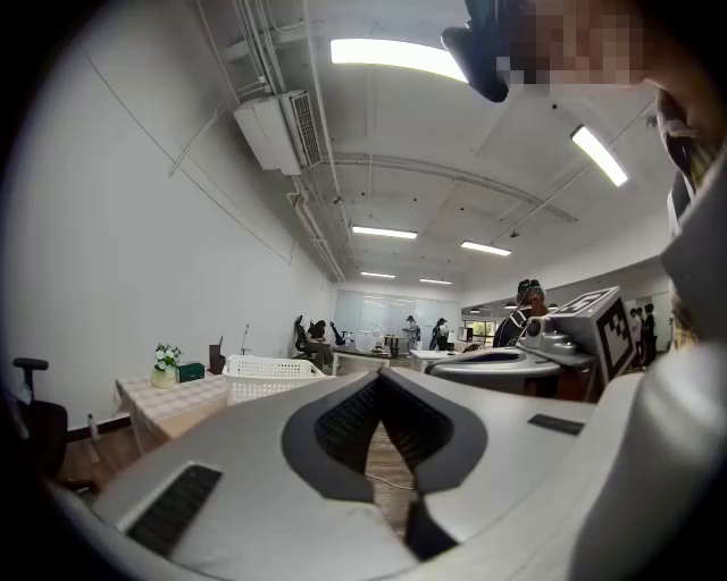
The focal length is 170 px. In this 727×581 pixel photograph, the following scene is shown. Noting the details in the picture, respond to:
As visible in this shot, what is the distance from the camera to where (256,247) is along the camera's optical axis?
2061mm

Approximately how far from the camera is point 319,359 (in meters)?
3.157

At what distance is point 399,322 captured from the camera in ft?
17.528

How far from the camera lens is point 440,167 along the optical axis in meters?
1.964

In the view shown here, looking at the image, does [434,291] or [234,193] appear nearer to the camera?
[234,193]

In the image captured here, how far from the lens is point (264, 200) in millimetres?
2025

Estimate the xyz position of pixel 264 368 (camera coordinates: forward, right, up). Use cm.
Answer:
(60.6, -48.4, -35.7)

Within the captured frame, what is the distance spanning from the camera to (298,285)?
361.0 centimetres

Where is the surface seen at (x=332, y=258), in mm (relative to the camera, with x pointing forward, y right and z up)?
(4257, -1167, 681)

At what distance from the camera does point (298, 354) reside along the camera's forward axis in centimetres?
379.7

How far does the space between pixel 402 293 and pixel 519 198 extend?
409.6 centimetres

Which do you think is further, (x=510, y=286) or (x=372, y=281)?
(x=372, y=281)

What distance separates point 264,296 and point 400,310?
13.100 feet

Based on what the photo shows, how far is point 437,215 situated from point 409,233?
107.0cm

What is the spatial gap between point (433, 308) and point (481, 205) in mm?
3436

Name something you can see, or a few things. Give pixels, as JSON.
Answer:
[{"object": "white latticed plastic basket", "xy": [270, 378]}]

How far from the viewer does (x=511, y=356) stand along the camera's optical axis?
0.467 ft

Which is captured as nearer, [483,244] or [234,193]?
[234,193]
